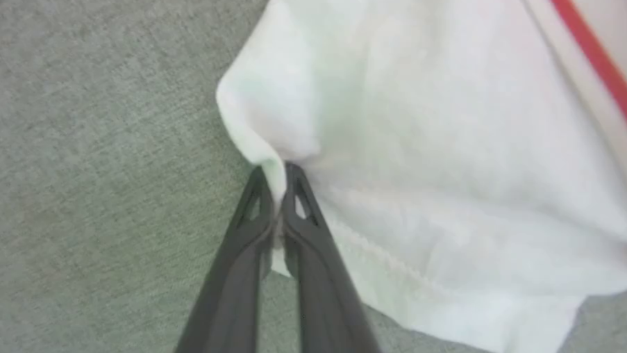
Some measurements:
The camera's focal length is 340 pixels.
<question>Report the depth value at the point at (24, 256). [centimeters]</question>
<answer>10.3 cm.</answer>
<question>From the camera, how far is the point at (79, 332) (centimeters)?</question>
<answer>11.5 cm.</answer>
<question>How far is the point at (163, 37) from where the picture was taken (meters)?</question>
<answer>0.084 m.</answer>
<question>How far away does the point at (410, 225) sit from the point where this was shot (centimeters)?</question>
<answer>11.0 cm.</answer>
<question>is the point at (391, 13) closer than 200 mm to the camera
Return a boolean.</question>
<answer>True</answer>
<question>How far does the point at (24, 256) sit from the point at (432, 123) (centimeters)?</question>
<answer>13.6 cm.</answer>
